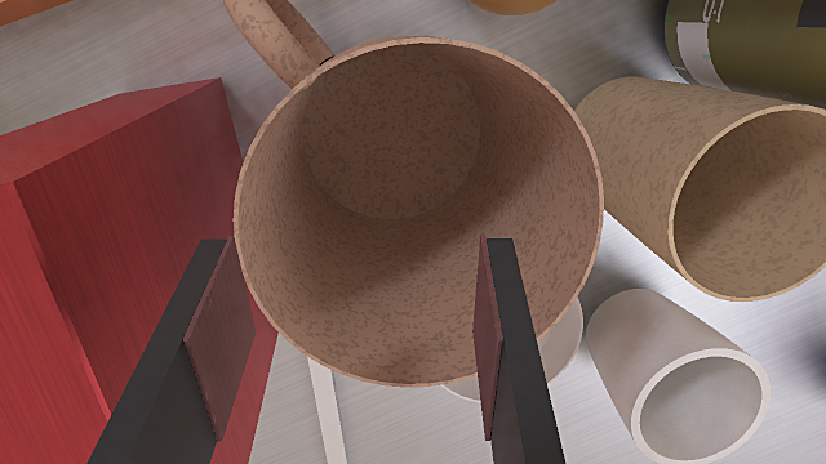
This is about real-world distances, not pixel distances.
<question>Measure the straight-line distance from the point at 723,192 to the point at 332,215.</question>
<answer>about 16.4 centimetres</answer>
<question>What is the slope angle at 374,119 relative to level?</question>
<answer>about 0°</answer>
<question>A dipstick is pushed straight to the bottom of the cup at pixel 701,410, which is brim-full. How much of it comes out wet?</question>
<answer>about 6.5 centimetres</answer>
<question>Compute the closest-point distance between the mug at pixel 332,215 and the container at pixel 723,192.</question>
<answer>about 3.1 centimetres</answer>
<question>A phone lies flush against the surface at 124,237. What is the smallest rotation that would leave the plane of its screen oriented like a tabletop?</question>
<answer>about 90°</answer>
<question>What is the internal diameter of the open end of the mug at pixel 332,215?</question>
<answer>about 9.1 centimetres</answer>
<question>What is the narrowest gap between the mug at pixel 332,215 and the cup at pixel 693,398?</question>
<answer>about 9.2 centimetres</answer>
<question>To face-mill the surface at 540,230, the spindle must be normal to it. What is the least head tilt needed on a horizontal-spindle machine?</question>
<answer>about 2°</answer>
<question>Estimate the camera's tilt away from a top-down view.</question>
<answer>about 22°</answer>
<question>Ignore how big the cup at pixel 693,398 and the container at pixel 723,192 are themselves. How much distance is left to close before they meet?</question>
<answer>about 4.3 centimetres</answer>
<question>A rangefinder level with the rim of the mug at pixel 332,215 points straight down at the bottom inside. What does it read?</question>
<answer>about 12.1 centimetres</answer>
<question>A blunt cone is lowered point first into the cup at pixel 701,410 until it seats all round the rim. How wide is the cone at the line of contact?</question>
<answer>about 5.5 centimetres</answer>
